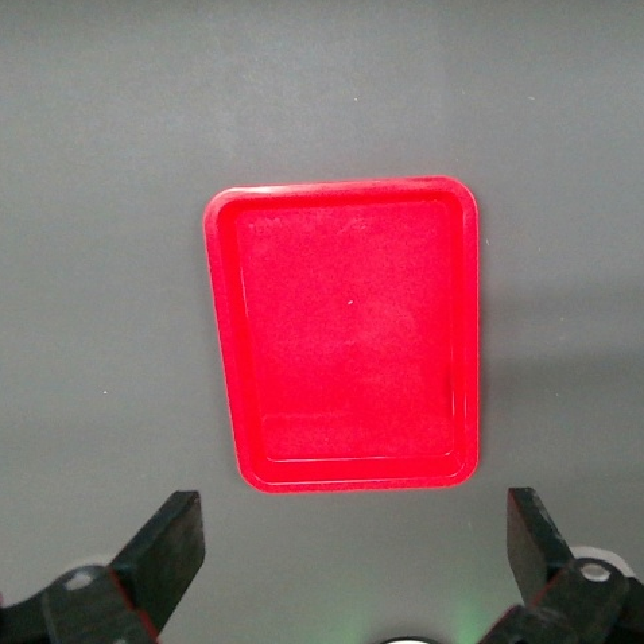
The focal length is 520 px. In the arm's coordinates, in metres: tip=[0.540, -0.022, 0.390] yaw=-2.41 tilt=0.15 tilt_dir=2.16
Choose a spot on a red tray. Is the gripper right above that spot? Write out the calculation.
Red tray: at (345, 280)
Where the gripper would land: (387, 296)
Error right in the picture ~ -0.043 m
Error up in the picture ~ 0.017 m
Picture right, in the arm's axes = (cos(yaw), sin(yaw)) = (cos(-2.41), sin(-2.41)) = (-0.744, -0.668)
Picture up, in the arm's axes = (-sin(yaw), cos(yaw)) = (0.668, -0.744)
Move = error right * picture right + error up * picture up = -0.043 * (-0.744, -0.668) + 0.017 * (0.668, -0.744) = (0.043, 0.016) m
New position = tip + move = (0.540, -0.022) + (0.043, 0.016) = (0.583, -0.006) m
Distance to move = sqrt(0.043**2 + 0.016**2) = 0.046 m
Lined up (within 0.02 m)? 0.046 >= 0.02, so no
